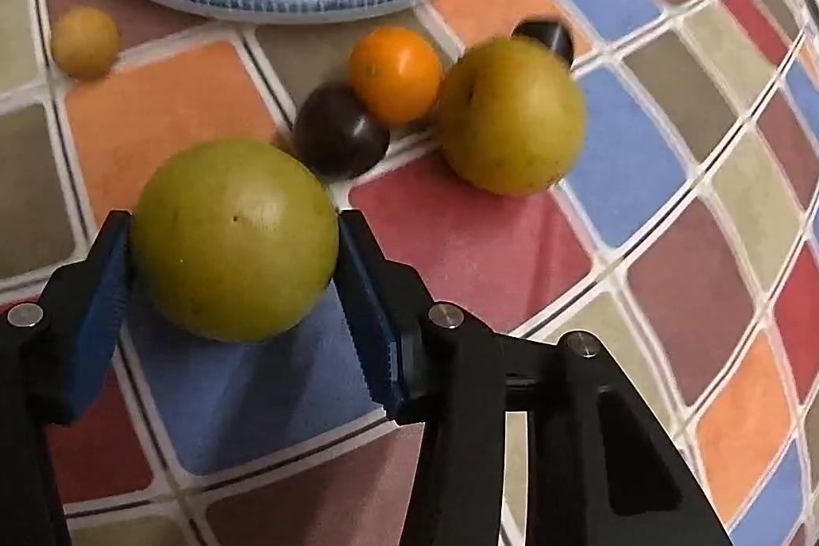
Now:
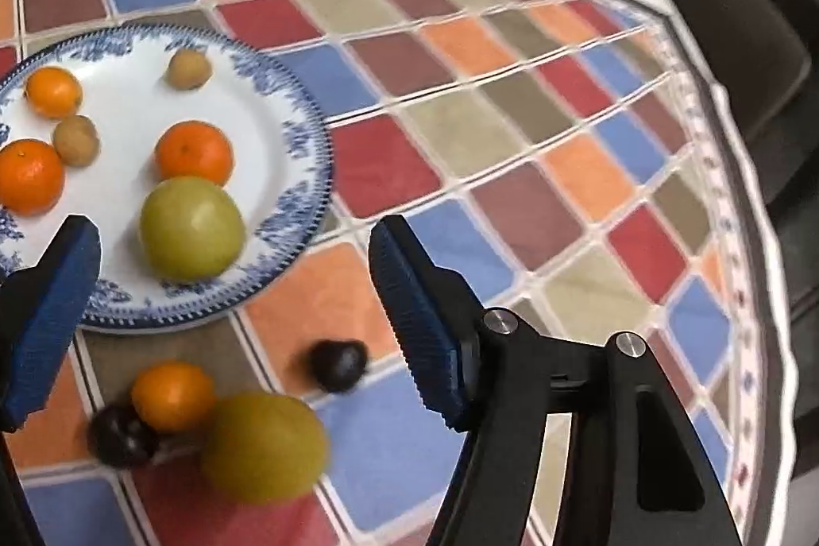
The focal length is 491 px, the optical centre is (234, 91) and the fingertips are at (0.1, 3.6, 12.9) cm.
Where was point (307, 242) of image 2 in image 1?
out of view
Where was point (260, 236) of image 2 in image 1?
out of view
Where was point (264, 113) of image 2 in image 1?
out of view
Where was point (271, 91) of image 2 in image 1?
out of view
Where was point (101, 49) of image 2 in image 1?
out of view
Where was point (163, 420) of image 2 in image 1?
[390, 103]
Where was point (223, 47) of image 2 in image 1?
out of view
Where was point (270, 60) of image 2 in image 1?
out of view
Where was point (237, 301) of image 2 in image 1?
out of view
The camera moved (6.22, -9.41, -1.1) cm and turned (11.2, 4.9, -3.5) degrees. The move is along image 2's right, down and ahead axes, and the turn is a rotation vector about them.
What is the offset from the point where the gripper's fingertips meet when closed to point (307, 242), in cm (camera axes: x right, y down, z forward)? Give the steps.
In image 1: out of view, so can't triangulate
Depth: about 22.7 cm
Right of the camera: about 3.5 cm
Down from the camera: about 7.3 cm
From the fingertips = (right, down, depth) - fingertips = (3.5, 7.3, 22.7) - (0.1, 3.6, 12.9) = (3.4, 3.7, 9.8) cm
Is that point where the fingertips would close? no
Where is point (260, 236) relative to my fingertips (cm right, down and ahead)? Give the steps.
In image 1: out of view, so can't triangulate
Depth: about 23.4 cm
Right of the camera: about 1.3 cm
Down from the camera: about 7.1 cm
From the fingertips = (right, down, depth) - fingertips = (1.3, 7.1, 23.4) - (0.1, 3.6, 12.9) = (1.2, 3.5, 10.5) cm
Is that point where the fingertips would close? no
